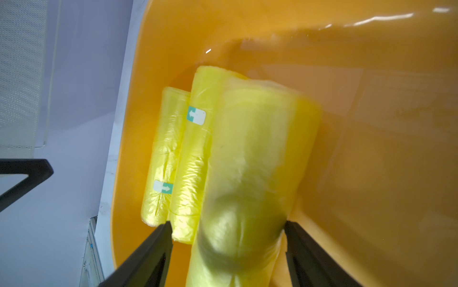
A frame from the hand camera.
### How should the TCP move, along its own three axes, to reach the yellow roll located at <253, 161>? Reply in plain English.
Estimate: 0.5 in right, 1.7 in up and 0.2 in forward.

